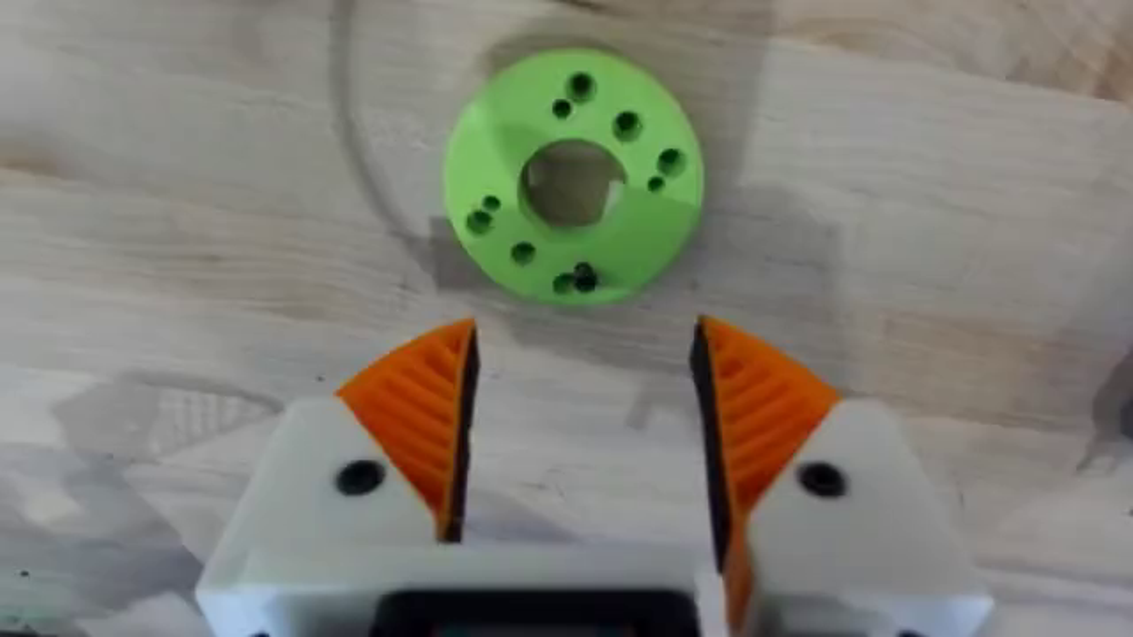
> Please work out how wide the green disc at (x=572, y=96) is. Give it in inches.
3.4
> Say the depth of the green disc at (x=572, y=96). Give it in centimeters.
20.8
